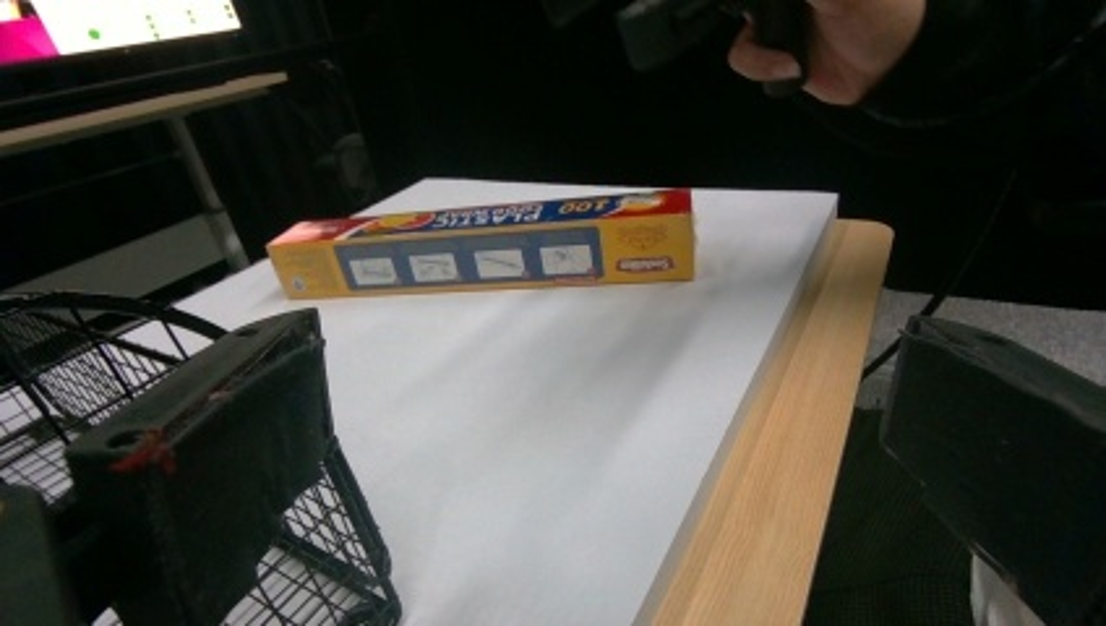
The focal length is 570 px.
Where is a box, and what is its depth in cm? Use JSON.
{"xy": [601, 241], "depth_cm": 41.2}
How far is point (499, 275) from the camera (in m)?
0.443
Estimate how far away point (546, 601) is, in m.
0.214
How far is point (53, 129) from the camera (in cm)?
112.4
